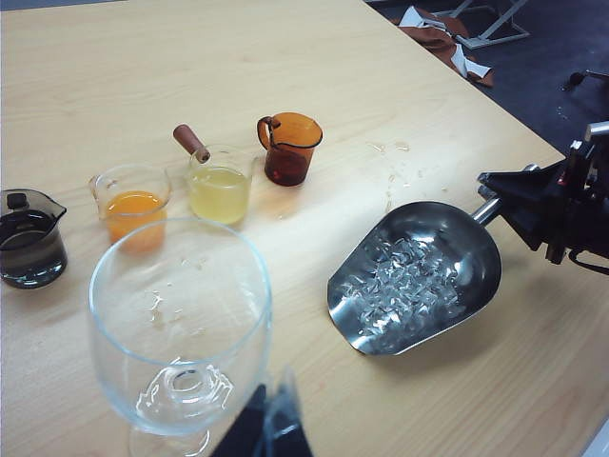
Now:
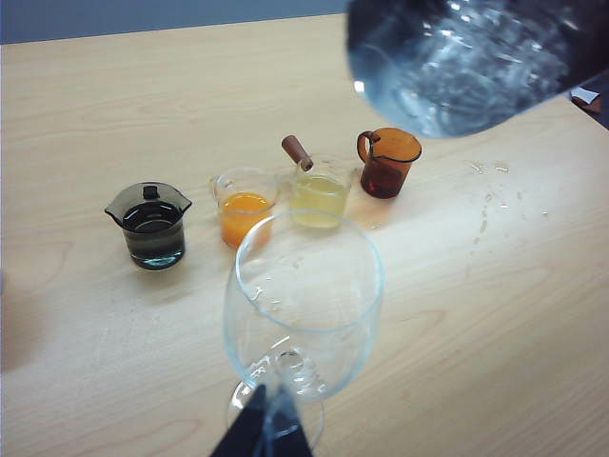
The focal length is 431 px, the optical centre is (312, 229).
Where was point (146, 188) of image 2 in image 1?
[10, 197]
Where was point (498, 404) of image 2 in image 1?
[410, 382]
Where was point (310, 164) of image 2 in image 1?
[207, 155]
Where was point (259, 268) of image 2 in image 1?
[155, 275]
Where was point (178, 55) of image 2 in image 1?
[48, 39]
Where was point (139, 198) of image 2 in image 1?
[4, 208]
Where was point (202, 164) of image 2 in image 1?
[82, 161]
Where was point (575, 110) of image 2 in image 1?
[468, 87]
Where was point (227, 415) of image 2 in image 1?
[130, 444]
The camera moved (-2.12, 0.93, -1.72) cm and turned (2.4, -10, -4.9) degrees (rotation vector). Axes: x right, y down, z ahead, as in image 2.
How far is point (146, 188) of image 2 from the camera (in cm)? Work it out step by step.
In image 1: (10, 197)
Lens distortion: small
With the camera's turn undone = (10, 197) rotated by (-2.4, 10, 4.9) degrees = (114, 197)
Disparity in x = 114 − 146 = -32 px
Pixels from centre = 114 − 312 = -198 px
Depth = (focal length × move right − pixels from centre × move ahead) ÷ disparity = (431 × (-2.12) − (-198) × (-1.72)) ÷ (-32) = (-913.72 − 340.56) ÷ (-32) = -1254.28 ÷ (-32) = 39.2 cm
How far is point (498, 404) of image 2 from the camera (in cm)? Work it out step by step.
In image 1: (410, 382)
Lens distortion: small
With the camera's turn undone = (410, 382) rotated by (-2.4, 10, 4.9) degrees = (480, 424)
Disparity in y = 424 − 404 = 20 px
Pixels from centre = 424 − 229 = 195 px
Depth = (focal length × move down − pixels from centre × move ahead) ÷ disparity = (431 × 0.93 − 195 × (-1.72)) ÷ 20 = (400.83 − (-335.4)) ÷ 20 = 736.23 ÷ 20 = 36.8 cm
